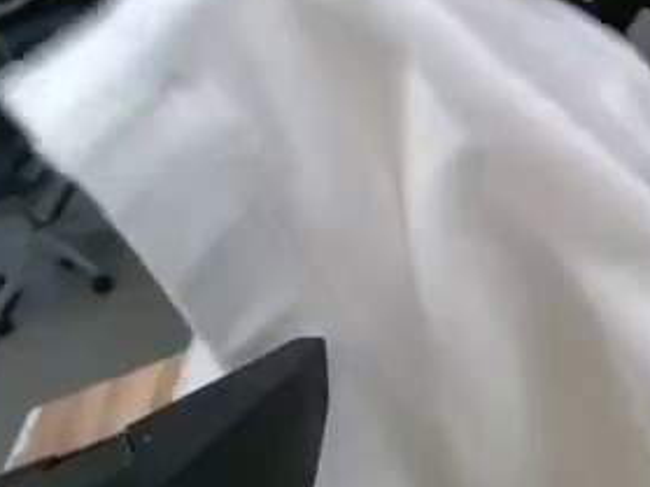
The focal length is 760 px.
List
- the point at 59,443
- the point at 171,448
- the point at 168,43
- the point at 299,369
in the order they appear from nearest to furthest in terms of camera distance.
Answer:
1. the point at 171,448
2. the point at 299,369
3. the point at 168,43
4. the point at 59,443

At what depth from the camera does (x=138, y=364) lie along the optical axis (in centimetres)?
247.2

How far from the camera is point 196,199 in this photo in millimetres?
119

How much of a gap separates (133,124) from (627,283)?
0.248 ft

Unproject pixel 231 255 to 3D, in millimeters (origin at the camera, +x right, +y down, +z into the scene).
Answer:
(-13, 2, 121)

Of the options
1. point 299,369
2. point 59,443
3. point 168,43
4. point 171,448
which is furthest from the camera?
point 59,443

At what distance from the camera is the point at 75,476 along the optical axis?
0.071 metres

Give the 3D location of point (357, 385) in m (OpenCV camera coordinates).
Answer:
(0.006, 0.023, 0.124)

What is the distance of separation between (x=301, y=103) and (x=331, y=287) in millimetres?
29

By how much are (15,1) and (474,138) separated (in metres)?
4.294

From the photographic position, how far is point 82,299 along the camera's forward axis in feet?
9.809

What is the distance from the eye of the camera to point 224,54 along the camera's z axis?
11.8 centimetres

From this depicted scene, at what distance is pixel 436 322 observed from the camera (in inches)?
4.63

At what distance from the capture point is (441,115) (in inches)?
4.28

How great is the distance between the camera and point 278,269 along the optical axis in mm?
121

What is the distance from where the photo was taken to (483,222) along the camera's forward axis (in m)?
0.111

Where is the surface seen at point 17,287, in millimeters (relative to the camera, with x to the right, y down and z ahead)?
(-1160, 173, 3263)

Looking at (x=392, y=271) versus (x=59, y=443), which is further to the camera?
(x=59, y=443)

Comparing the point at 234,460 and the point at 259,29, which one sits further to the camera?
the point at 259,29

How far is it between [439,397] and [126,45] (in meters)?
0.071

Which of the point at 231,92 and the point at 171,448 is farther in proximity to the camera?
the point at 231,92

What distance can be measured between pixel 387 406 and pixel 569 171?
1.93 inches

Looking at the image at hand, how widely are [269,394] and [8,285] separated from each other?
11.136 feet
